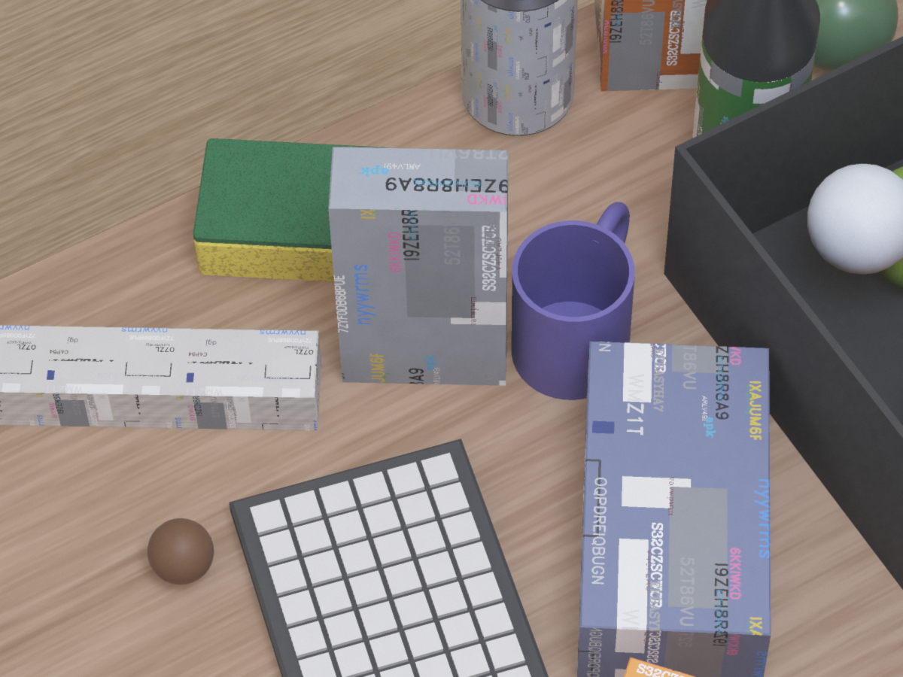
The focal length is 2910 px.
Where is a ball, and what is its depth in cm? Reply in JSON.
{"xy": [858, 219], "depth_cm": 153.1}
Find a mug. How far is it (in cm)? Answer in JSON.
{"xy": [570, 287], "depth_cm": 161.7}
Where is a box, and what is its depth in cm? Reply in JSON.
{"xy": [421, 264], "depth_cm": 150.6}
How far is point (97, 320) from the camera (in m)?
1.630
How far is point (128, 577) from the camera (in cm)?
154.1
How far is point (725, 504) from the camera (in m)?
1.492
